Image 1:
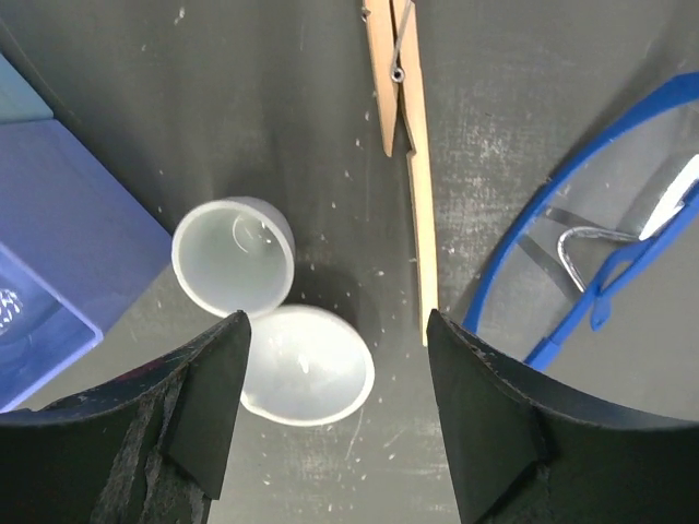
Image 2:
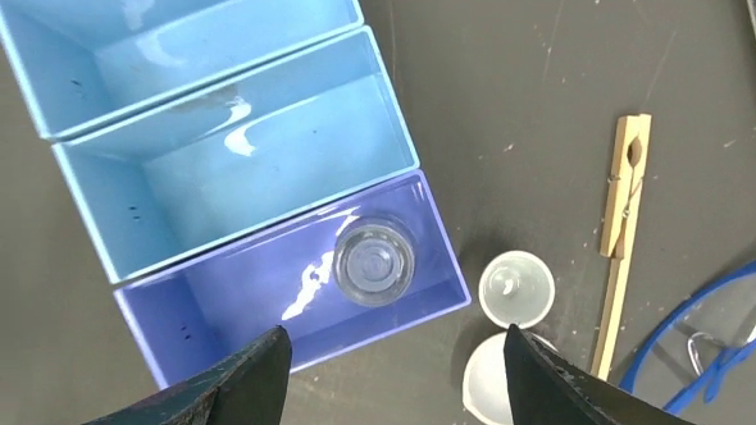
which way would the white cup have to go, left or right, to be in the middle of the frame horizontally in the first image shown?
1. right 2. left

1

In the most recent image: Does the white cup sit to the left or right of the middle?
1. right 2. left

1

